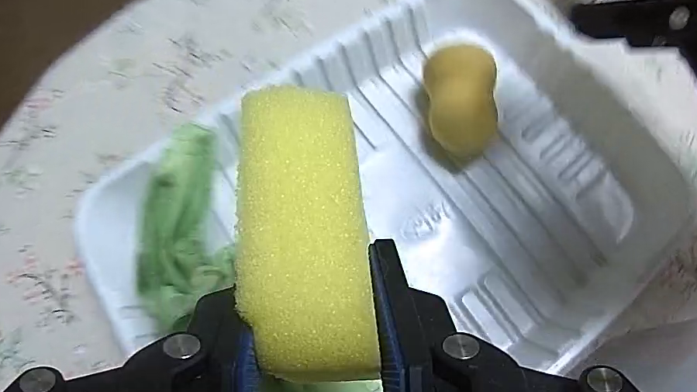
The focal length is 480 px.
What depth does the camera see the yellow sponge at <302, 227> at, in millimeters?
90 mm.
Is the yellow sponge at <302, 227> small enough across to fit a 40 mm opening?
Yes.
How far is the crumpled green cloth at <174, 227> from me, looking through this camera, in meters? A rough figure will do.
0.17 m.
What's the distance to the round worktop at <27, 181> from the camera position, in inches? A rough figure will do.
10 in.
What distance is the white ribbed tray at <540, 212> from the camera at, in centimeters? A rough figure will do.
22 cm.
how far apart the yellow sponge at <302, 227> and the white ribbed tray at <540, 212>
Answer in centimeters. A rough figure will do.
18 cm.
